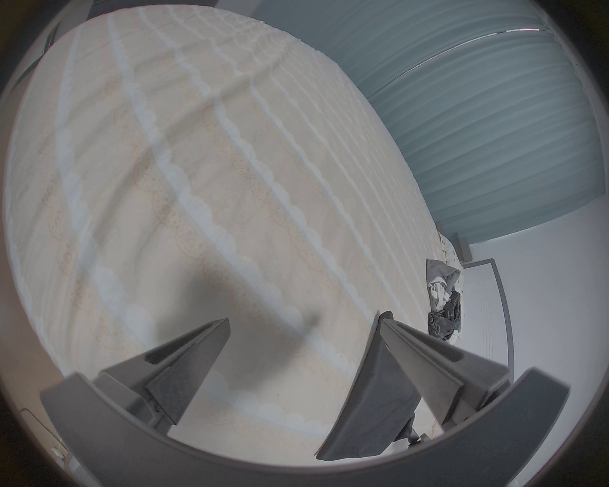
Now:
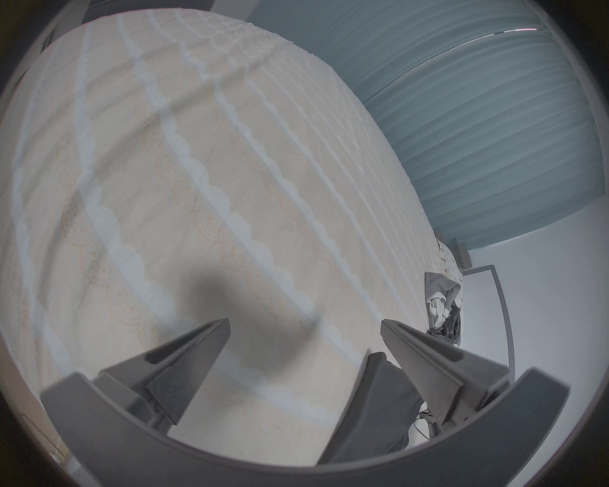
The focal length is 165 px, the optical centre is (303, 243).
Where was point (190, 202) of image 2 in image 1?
[243, 171]
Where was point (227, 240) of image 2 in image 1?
[272, 202]
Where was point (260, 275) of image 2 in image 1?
[296, 231]
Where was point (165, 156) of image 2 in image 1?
[220, 134]
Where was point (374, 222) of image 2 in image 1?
[380, 205]
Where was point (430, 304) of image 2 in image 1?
[431, 288]
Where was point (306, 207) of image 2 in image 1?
[326, 185]
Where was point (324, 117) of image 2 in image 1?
[334, 113]
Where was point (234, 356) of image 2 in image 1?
[279, 293]
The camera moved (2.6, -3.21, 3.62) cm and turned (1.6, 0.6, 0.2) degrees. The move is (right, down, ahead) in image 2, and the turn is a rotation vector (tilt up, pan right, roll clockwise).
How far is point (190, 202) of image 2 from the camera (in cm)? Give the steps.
Same point in image 1: (243, 171)
Lens distortion: too large to triangulate
Depth ≈ 10.5 cm
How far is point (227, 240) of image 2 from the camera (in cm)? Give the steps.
Same point in image 1: (272, 202)
Lens distortion: small
Without the rotation = (272, 202) rotated by (-1.6, -0.6, -0.2) degrees = (270, 207)
Disparity in x = 270 - 227 = 43 px
Pixels from centre = 270 - 303 = -33 px
Depth = (focal length × move right - pixels from centre × move ahead) / disparity = (165 × 2.6 - (-33) × 3.62) / 43 = (429 - (-119.46)) / 43 = 548.46 / 43 = 12.8 cm
